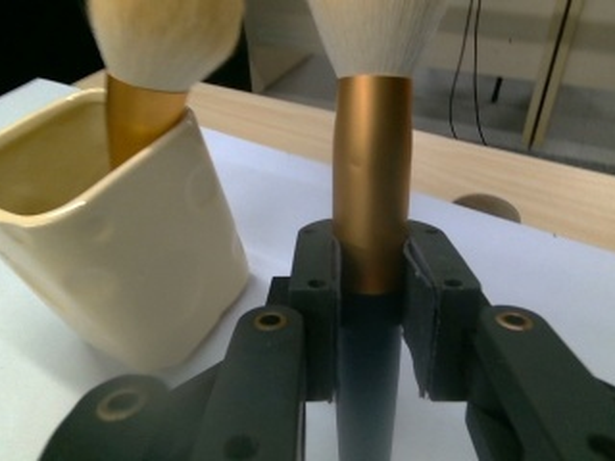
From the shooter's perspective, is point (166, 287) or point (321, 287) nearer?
point (321, 287)

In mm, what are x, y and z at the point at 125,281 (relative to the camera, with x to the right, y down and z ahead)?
(-69, 19, 163)

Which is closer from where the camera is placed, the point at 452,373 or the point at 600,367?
the point at 452,373

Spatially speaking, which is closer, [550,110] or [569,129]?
[550,110]

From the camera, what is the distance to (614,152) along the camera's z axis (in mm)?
1282

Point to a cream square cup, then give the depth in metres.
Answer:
(97, 260), 0.151 metres

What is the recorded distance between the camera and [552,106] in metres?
1.246

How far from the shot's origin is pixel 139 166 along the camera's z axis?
153 mm

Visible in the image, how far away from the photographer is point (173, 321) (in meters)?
0.193

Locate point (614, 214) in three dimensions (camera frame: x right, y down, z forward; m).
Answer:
(0.210, -0.011, 0.274)

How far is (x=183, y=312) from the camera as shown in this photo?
0.639 ft

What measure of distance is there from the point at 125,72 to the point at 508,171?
0.281 meters

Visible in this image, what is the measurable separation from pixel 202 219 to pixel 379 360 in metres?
0.123

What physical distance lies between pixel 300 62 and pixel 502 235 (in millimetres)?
1670

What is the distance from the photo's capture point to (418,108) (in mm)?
1622

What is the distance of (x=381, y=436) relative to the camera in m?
0.093

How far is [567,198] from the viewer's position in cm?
29.1

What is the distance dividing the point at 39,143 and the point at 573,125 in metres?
1.640
